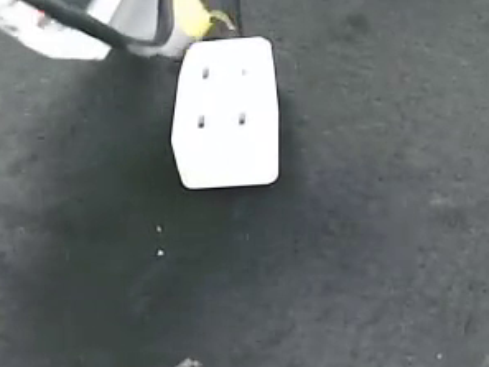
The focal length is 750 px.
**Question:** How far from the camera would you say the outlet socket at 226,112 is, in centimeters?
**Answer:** approx. 21.9cm

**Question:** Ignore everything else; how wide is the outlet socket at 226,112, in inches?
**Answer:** approx. 1.2in

